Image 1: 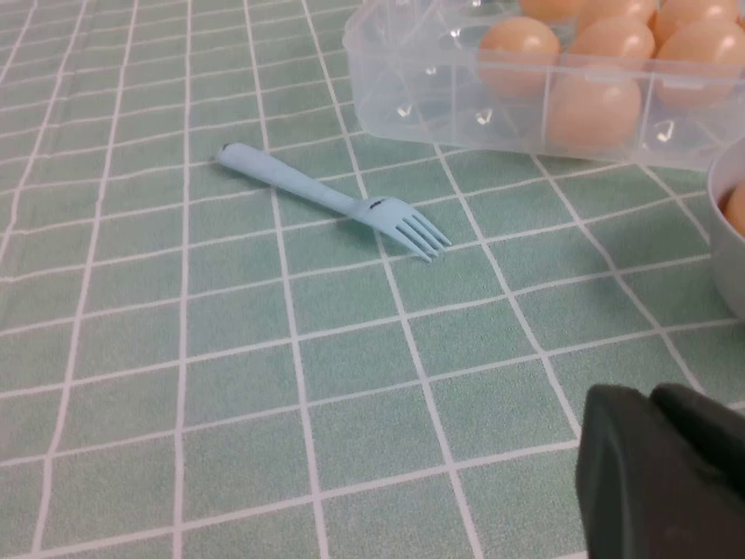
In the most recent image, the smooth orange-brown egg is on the right.
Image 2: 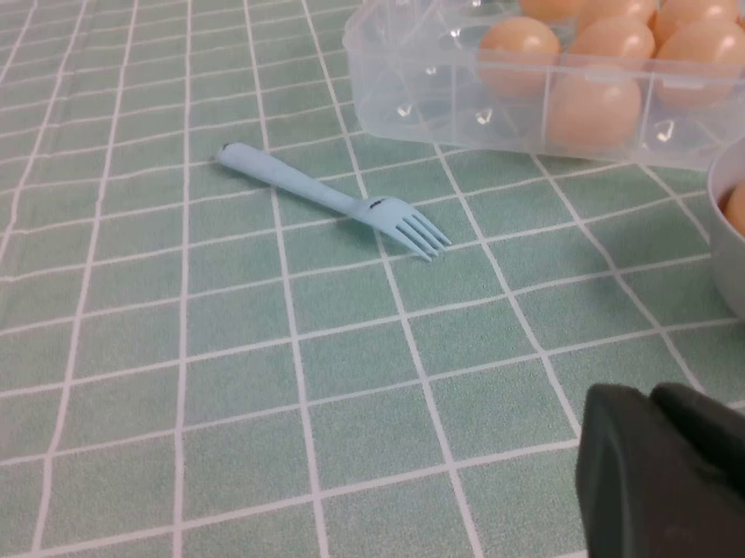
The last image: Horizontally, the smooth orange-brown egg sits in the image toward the right.
